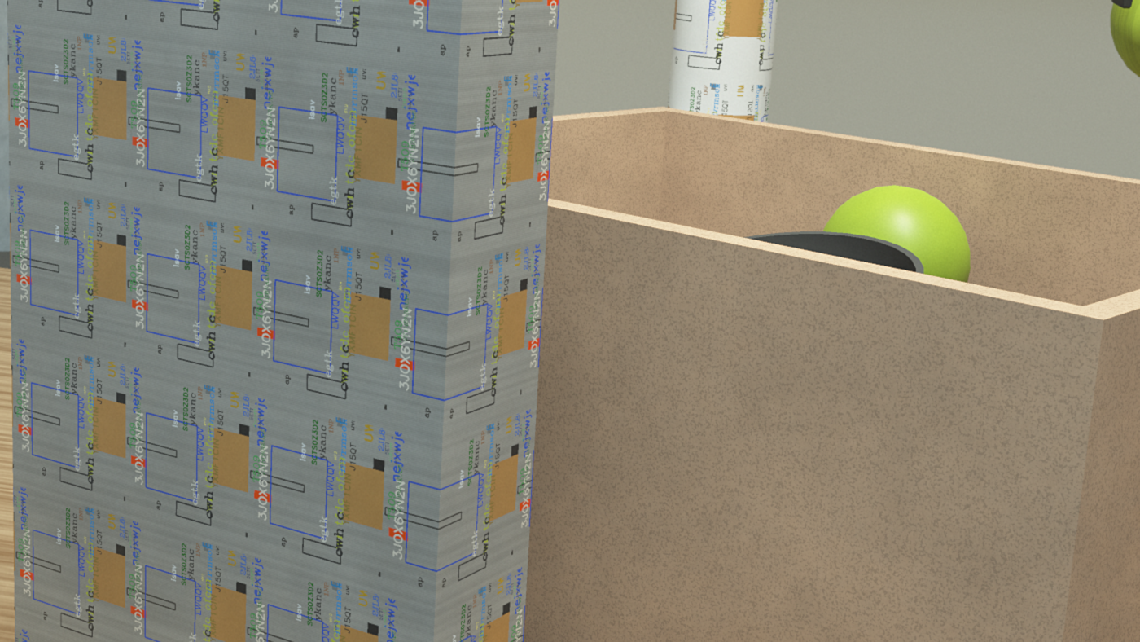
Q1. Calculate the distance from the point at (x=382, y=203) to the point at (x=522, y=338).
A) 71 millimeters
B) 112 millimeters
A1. A

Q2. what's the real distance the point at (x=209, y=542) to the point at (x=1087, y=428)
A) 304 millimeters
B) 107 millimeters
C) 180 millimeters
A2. A

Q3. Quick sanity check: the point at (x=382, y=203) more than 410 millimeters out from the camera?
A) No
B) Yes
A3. B

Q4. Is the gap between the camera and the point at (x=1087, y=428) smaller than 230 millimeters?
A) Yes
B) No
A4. B

